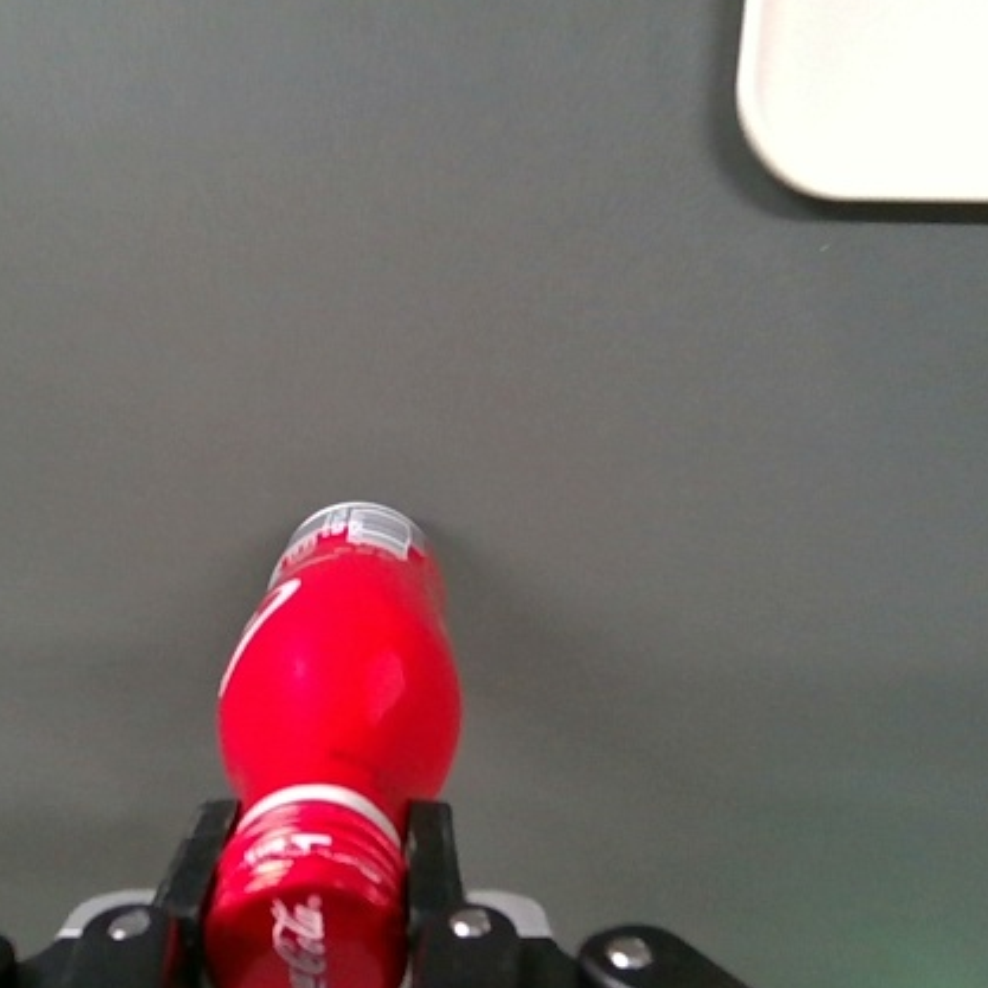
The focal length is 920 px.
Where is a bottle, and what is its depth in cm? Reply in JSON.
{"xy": [332, 681], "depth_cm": 16.9}
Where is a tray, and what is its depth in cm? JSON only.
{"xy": [927, 77], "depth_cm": 27.5}
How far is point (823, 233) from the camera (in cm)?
28.7
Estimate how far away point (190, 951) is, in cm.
12.0
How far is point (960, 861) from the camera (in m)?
0.33
